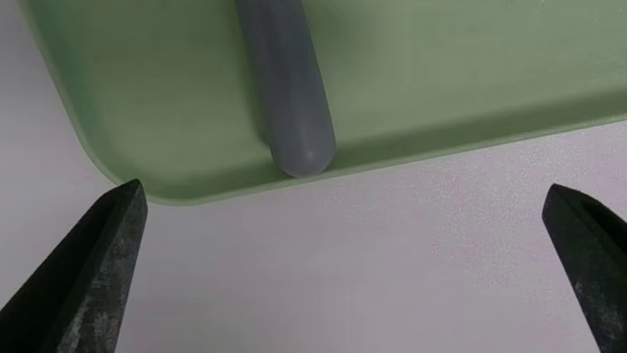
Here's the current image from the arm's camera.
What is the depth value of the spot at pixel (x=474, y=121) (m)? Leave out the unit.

0.20

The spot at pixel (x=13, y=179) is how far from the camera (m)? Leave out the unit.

0.21

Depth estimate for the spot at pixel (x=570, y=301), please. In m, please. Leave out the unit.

0.24

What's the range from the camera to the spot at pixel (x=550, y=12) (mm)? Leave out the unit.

189

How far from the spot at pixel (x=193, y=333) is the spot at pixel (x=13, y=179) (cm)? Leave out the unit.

10

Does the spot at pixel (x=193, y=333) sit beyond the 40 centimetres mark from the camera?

No

